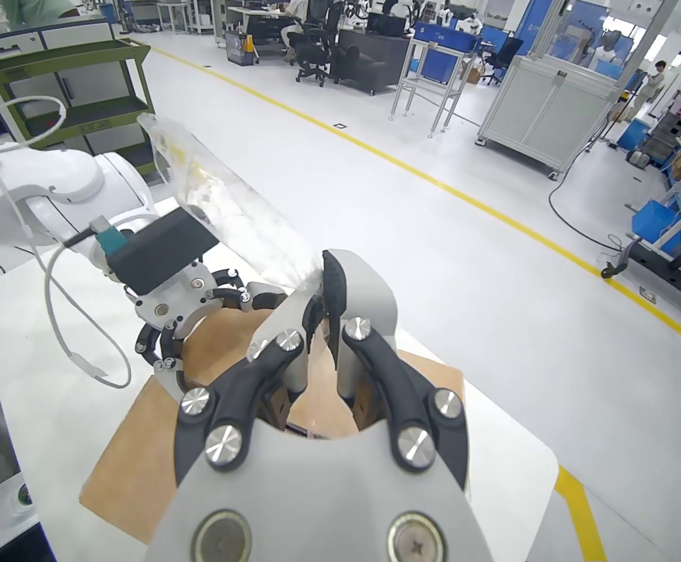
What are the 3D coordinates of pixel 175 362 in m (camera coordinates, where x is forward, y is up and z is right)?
(0.230, -0.078, -0.137)

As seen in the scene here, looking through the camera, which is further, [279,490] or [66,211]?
[66,211]

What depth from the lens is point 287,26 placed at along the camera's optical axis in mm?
3565

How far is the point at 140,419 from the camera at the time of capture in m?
0.23

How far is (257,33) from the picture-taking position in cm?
351.6

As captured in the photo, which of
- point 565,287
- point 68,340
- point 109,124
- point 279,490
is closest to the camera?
point 279,490

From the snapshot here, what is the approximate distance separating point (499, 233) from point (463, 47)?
72.76 inches

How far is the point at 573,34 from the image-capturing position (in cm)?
189.6

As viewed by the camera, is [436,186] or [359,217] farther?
[436,186]

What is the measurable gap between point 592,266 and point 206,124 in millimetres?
3322

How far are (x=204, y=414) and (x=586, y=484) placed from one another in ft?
4.95

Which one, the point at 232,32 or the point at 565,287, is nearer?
the point at 565,287

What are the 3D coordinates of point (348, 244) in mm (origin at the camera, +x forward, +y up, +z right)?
(1507, 185, 120)

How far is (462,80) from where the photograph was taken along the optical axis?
2551 mm

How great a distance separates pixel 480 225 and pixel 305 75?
3.19m

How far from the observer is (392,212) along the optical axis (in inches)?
68.87

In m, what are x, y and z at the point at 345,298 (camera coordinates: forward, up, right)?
(0.101, -0.009, 0.007)

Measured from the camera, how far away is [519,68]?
216.8 cm

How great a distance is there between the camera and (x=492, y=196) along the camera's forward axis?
2050 millimetres

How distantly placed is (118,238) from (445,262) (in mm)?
1587

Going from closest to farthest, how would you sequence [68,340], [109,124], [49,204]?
[49,204] → [68,340] → [109,124]

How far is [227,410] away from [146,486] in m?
0.23

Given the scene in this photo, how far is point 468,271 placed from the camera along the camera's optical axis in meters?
1.48
